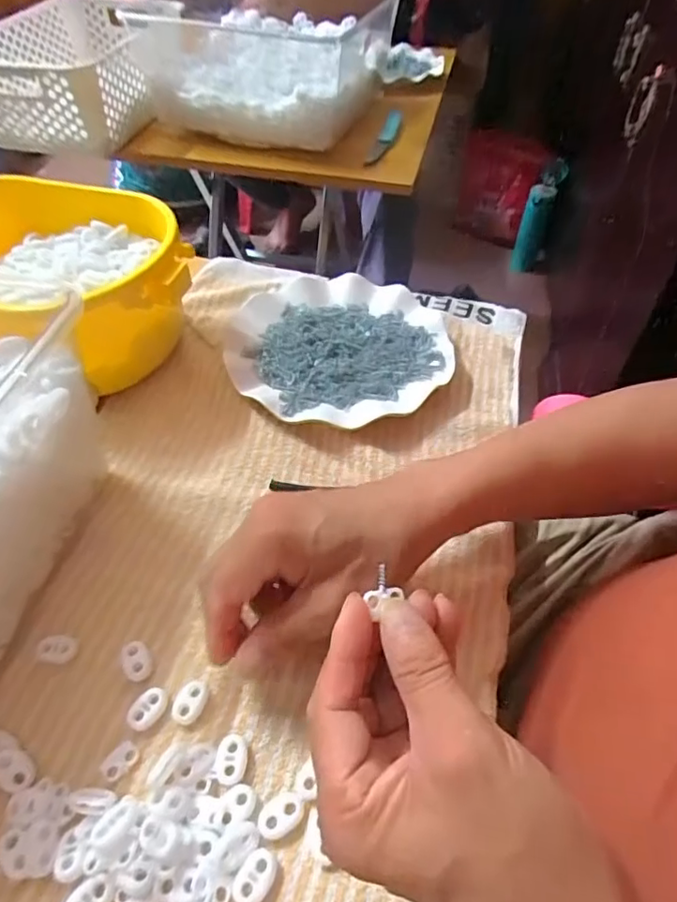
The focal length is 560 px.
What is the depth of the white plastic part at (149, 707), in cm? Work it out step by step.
Opposite edges: (165, 691), (129, 727)
Real size ≈ 2.7 cm
Apparent size = sqrt((165 - 129)^2 + (727 - 691)^2) = 51 px
Distance = focal length * real size / apparent size = 560 * 2.7 / 51 = 29.6 cm
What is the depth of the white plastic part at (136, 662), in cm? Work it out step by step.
Opposite edges: (136, 640), (136, 683)
Real size ≈ 2.4 cm
Apparent size = 683 - 640 = 43 px
Distance = focal length * real size / apparent size = 560 * 2.4 / 43 = 31.3 cm
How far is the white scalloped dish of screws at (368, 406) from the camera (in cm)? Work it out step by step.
Opposite edges: (223, 355), (455, 355)
Real size ≈ 19.8 cm
Apparent size = 455 - 223 = 232 px
Distance = focal length * real size / apparent size = 560 * 19.8 / 232 = 47.8 cm
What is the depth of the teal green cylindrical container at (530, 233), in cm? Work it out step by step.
Opposite edges: (546, 184), (520, 273)
Real size ≈ 23.7 cm
Apparent size = sqrt((546 - 520)^2 + (273 - 184)^2) = 93 px
Distance = focal length * real size / apparent size = 560 * 23.7 / 93 = 142.7 cm
